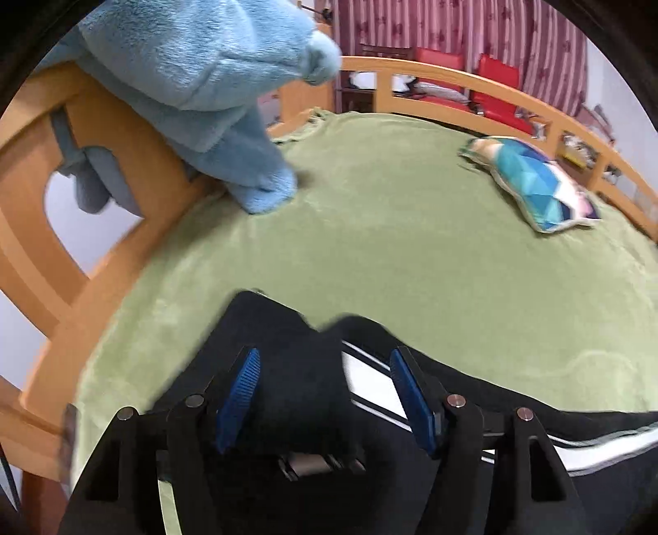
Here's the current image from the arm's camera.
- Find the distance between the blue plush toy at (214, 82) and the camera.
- 17.1 cm.
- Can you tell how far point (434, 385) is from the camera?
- 8.3 cm.
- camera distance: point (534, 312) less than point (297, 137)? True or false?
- True.
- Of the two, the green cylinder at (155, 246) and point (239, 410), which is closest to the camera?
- Not visible.
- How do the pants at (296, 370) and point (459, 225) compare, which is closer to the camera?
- The pants at (296, 370).
